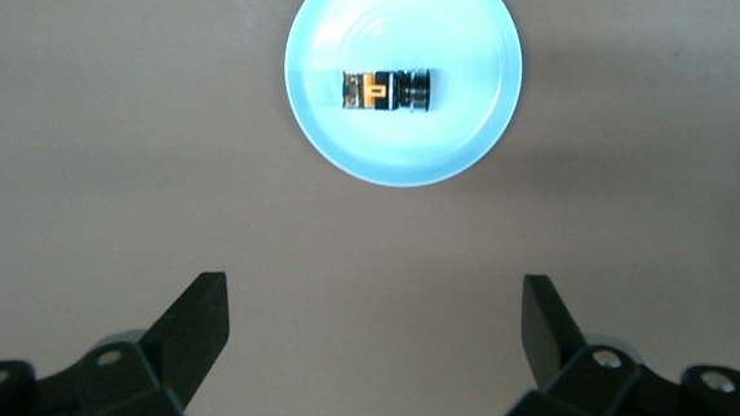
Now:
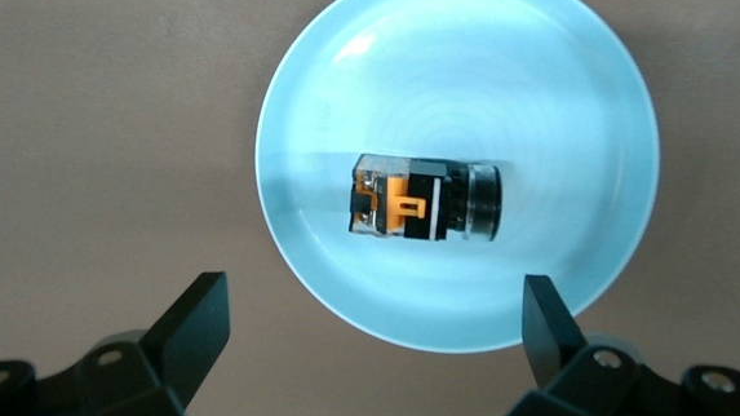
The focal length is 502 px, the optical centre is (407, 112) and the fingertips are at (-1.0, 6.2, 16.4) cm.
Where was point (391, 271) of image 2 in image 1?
[368, 133]
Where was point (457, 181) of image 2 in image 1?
[403, 76]
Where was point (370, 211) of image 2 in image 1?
[354, 95]
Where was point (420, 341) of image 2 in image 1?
[389, 177]
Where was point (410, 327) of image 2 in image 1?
[383, 170]
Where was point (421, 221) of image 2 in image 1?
[383, 99]
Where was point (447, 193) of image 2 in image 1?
[397, 81]
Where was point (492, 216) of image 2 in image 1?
[425, 96]
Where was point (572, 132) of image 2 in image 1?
[474, 51]
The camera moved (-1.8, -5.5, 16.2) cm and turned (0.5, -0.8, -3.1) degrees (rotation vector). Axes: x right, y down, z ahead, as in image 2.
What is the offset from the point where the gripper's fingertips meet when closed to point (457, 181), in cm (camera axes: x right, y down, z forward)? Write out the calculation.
In image 1: (403, 76)
Lens distortion: small
Corrected for the turn = (403, 76) rotated by (-0.5, 0.8, 3.1) degrees = (412, 80)
Shift in y = 80 - 181 = -101 px
Pixels from centre = 80 - 112 = -32 px
Depth = (focal length * move down - pixels from centre * move ahead) / shift = (502 * (-5.5) - (-32) * 16.2) / (-101) = (-2761 - (-518.4)) / (-101) = -2242.6 / (-101) = 22.2 cm
Right of the camera = (x - centre x) * depth / focal length = (457 - 407) * 22.2 / 502 = 2.2 cm
Down from the camera = (y - centre y) * depth / focal length = (181 - 112) * 22.2 / 502 = 3.1 cm
From the fingertips = (right, down, depth) - fingertips = (2.2, 3.1, 22.2) - (-1.0, 6.2, 16.4) = (3.2, -3.1, 5.8) cm
Between the fingers? no
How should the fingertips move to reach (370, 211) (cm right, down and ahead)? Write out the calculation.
In image 1: (354, 95)
Lens distortion: small
Corrected for the turn = (354, 95) rotated by (-0.5, 0.8, 3.1) degrees = (362, 97)
Shift in y = 97 - 211 = -114 px
Pixels from centre = 97 - 112 = -15 px
Depth = (focal length * move down - pixels from centre * move ahead) / shift = (502 * (-5.5) - (-15) * 16.2) / (-114) = (-2761 - (-243)) / (-114) = -2518 / (-114) = 22.1 cm
Right of the camera = (x - centre x) * depth / focal length = (370 - 407) * 22.1 / 502 = -1.6 cm
Down from the camera = (y - centre y) * depth / focal length = (211 - 112) * 22.1 / 502 = 4.4 cm
From the fingertips = (right, down, depth) - fingertips = (-1.6, 4.4, 22.1) - (-1.0, 6.2, 16.4) = (-0.6, -1.8, 5.7) cm
Between the fingers? no
